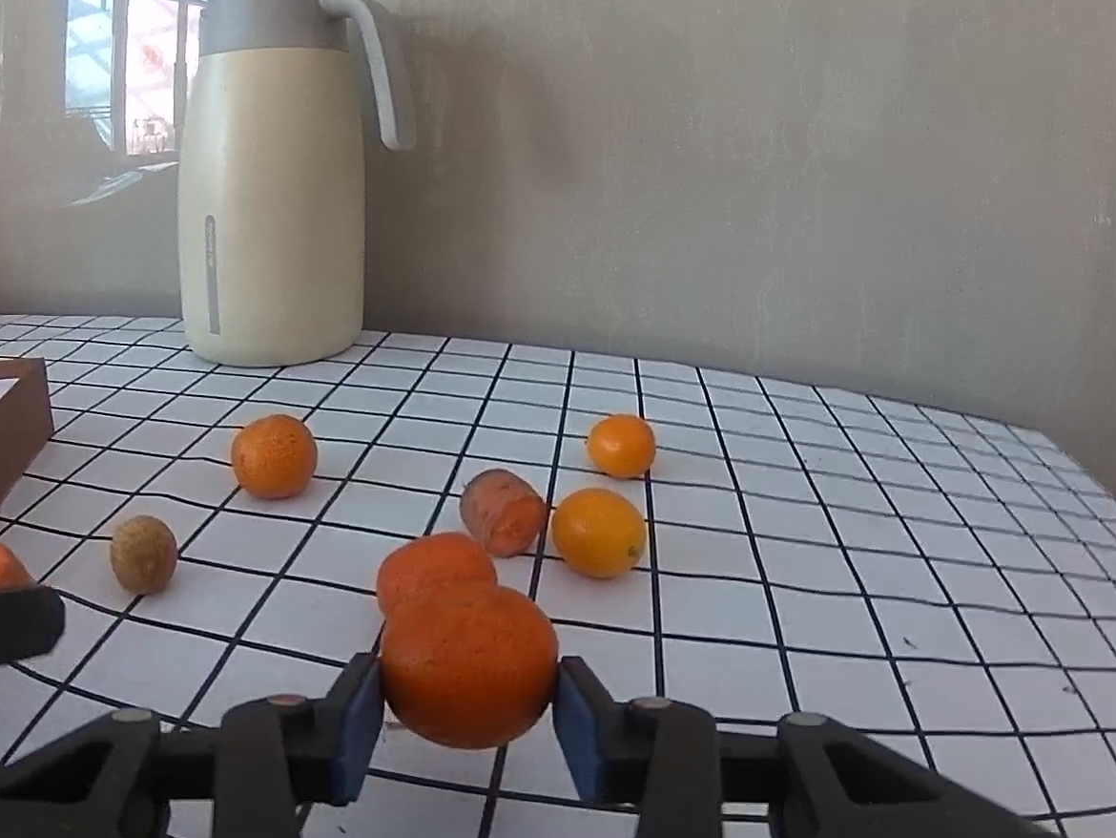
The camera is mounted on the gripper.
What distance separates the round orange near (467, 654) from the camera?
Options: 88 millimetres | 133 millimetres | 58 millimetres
133 millimetres
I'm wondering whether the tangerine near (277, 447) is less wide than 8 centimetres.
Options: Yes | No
Yes
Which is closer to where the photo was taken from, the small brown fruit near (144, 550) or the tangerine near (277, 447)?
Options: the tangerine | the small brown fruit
the small brown fruit
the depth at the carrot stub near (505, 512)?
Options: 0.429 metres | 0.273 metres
0.273 metres
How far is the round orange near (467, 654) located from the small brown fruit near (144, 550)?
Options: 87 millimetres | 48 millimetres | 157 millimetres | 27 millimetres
157 millimetres
